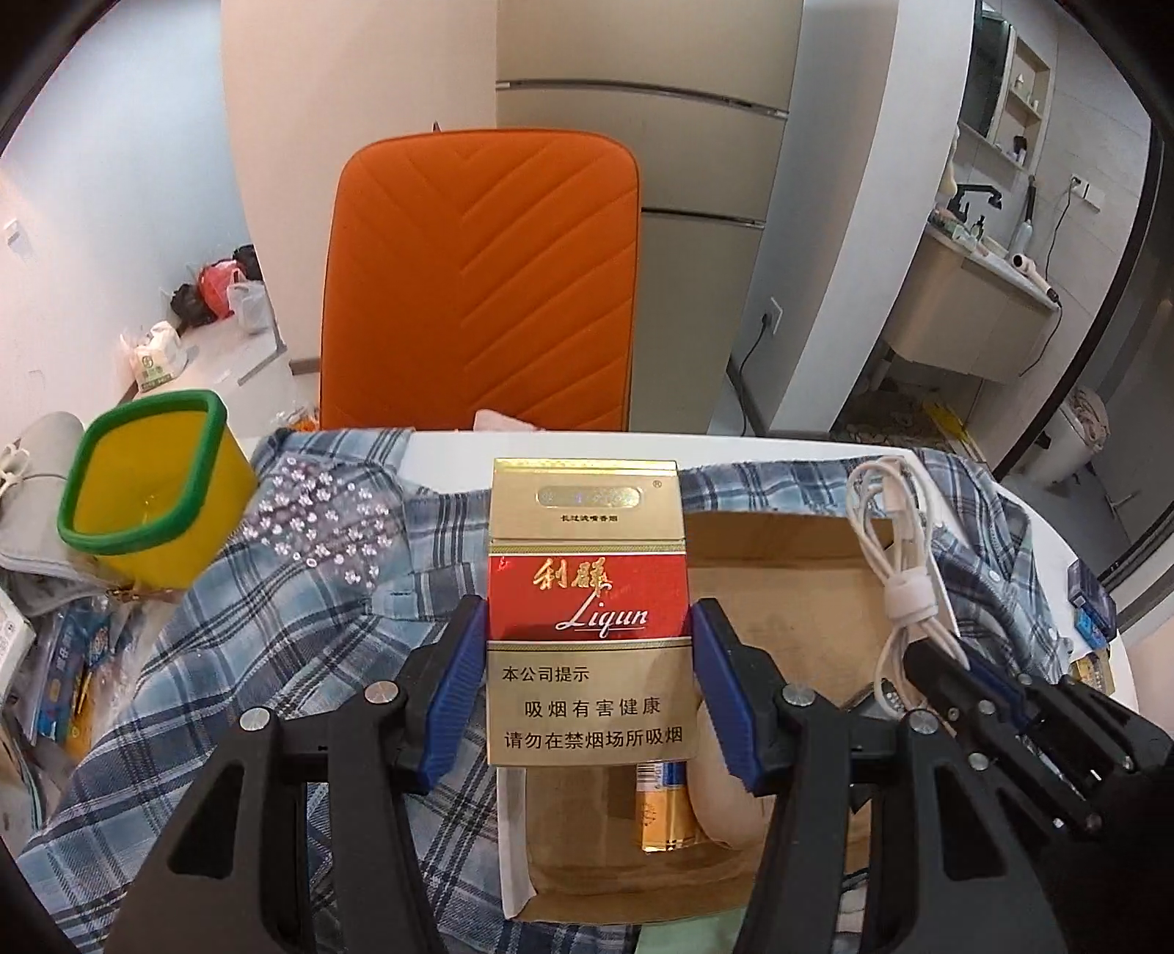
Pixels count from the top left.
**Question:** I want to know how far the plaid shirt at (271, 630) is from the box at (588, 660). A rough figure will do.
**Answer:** 7 inches.

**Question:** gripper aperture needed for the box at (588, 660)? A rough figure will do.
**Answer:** 2 inches.

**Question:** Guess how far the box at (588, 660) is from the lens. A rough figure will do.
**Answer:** 5 inches.

